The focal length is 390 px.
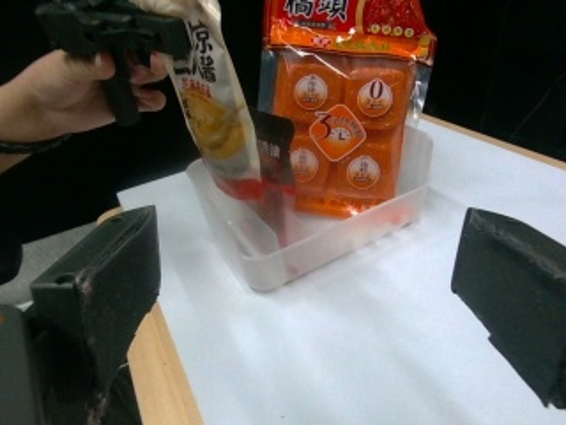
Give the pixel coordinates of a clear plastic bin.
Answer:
(319,241)

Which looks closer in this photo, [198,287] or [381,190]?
[198,287]

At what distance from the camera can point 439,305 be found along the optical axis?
33.7 cm

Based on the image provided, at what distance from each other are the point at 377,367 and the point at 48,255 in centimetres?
159.7

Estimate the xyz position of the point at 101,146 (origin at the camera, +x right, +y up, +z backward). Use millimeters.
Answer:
(-618, 226, -1283)

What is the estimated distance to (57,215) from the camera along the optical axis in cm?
139.1

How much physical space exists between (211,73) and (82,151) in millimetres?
1238

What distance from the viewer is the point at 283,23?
409mm

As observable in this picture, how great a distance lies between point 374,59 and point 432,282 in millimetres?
233

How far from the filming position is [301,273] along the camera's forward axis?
0.377m

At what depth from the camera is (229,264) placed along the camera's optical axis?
404 mm

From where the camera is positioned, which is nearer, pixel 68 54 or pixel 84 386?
pixel 84 386

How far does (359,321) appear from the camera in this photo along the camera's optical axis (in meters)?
0.332

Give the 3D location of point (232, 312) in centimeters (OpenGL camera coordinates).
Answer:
(-4.7, -9.2, -35.5)

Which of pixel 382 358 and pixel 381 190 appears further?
pixel 381 190

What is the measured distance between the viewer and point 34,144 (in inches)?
14.36

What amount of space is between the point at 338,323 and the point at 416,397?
3.27 inches

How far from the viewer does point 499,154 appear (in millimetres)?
538
